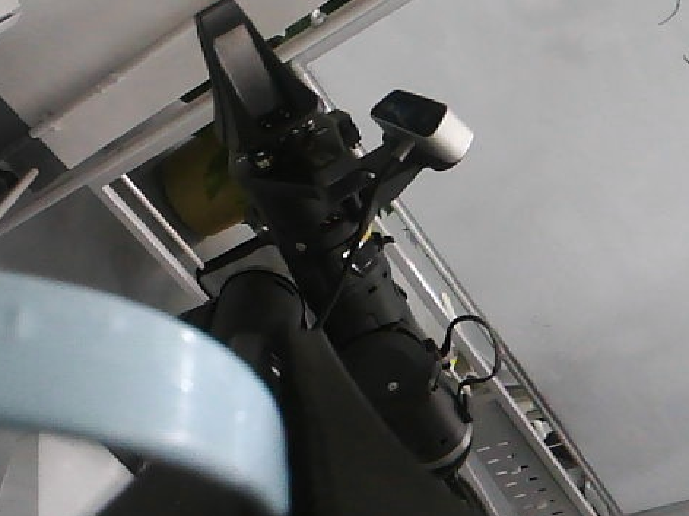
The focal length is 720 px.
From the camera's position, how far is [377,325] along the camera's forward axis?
429mm

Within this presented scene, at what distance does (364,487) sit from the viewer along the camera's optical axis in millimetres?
76

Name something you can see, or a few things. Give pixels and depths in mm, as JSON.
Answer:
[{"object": "whiteboard", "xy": [589, 174], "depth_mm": 1073}]

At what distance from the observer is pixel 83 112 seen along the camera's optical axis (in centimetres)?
145.4

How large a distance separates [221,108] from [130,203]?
0.88 m

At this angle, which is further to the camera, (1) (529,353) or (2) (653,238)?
(1) (529,353)

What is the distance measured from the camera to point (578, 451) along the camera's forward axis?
1.38 m

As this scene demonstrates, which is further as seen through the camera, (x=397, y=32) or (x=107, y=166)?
(x=107, y=166)

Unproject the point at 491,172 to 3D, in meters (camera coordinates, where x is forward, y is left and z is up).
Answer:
(1.092, -0.219, 0.129)

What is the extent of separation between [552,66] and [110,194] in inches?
28.11

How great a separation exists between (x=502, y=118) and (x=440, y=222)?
0.20 meters

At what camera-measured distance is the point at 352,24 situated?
3.208 ft

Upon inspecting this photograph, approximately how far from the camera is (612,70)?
984mm

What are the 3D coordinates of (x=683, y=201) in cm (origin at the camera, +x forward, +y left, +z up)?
(107.6, -48.2, 8.3)

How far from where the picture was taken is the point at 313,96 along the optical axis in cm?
37.8

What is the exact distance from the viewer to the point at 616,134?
3.390 feet

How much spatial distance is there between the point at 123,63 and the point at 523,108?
794mm

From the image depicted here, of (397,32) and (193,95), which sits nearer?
(397,32)
